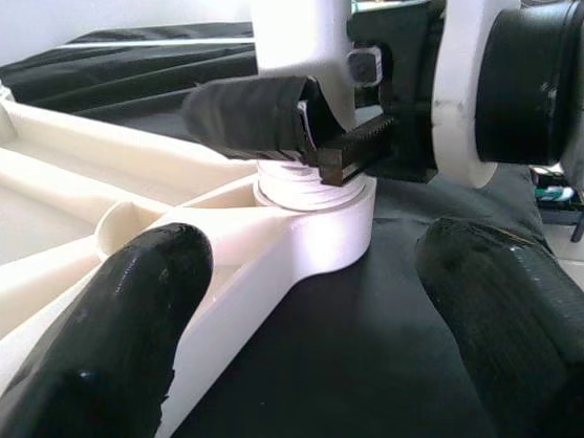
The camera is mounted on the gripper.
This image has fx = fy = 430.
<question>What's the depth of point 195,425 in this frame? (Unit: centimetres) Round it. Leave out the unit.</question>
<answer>15</answer>
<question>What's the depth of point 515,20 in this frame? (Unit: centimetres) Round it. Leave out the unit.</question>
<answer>11</answer>
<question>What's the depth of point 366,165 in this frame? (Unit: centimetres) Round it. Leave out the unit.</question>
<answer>13</answer>
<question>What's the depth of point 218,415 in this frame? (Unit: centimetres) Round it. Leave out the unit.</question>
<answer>15</answer>
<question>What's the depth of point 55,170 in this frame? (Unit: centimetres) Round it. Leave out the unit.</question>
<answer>25</answer>
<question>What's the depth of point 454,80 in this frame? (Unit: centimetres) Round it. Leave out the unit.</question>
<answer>11</answer>
